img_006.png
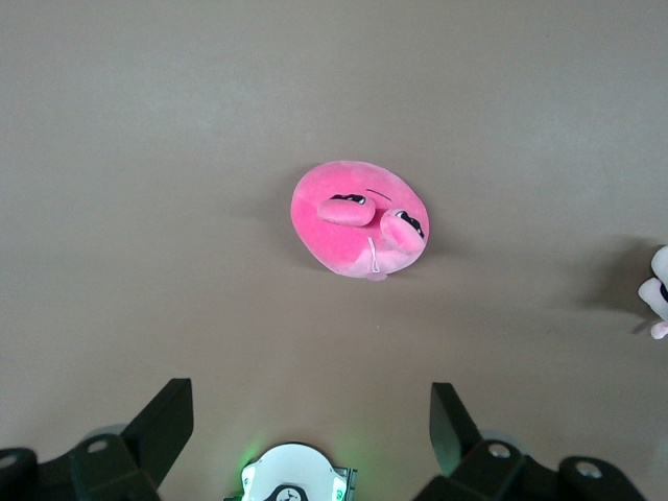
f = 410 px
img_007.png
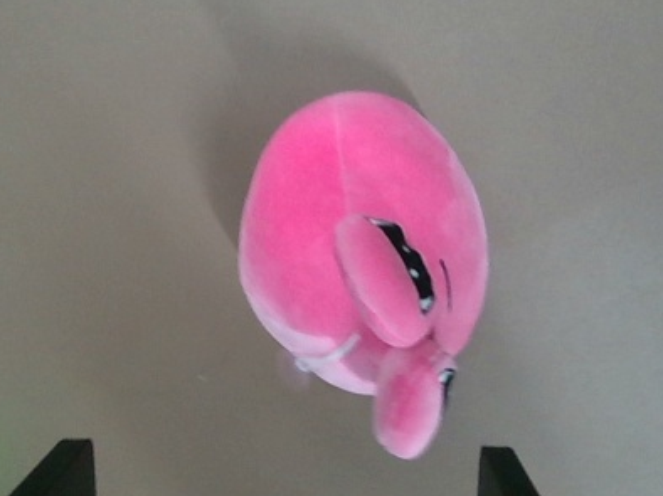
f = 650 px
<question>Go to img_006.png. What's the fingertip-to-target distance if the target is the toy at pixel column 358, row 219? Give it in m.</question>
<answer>0.284 metres</answer>
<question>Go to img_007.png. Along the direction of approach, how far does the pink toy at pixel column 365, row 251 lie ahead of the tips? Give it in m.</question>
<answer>0.123 metres</answer>
